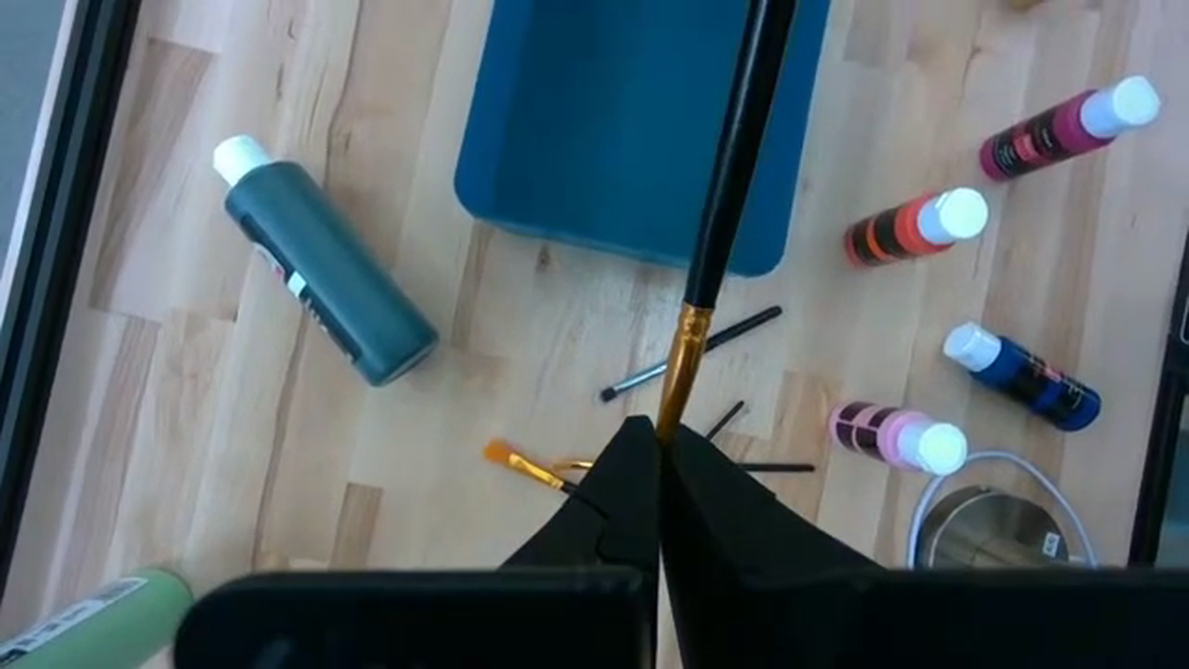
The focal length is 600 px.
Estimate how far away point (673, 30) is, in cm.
41.9
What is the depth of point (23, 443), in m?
0.359
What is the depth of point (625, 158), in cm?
40.4
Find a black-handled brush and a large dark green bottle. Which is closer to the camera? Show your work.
Black-handled brush: at (734, 131), depth: about 8.2 cm
Large dark green bottle: at (326, 270), depth: about 34.0 cm
Depths: 8.2 < 34.0
Answer: black-handled brush
